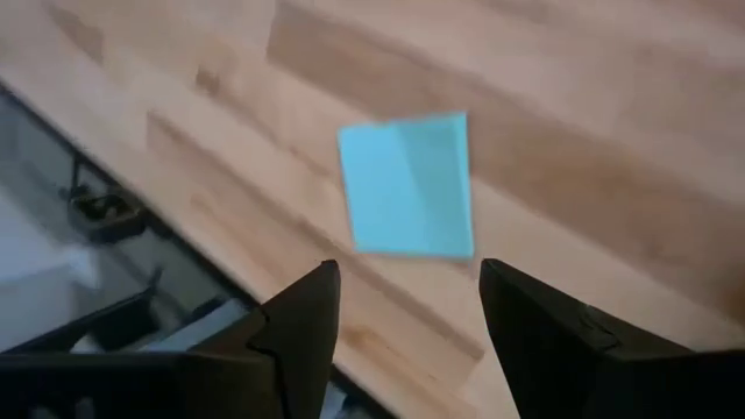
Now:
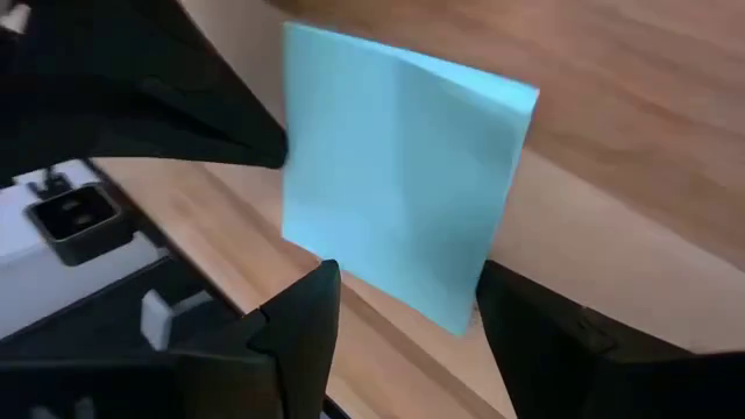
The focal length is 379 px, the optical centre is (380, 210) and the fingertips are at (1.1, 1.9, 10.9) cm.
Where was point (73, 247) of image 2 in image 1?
[101, 231]
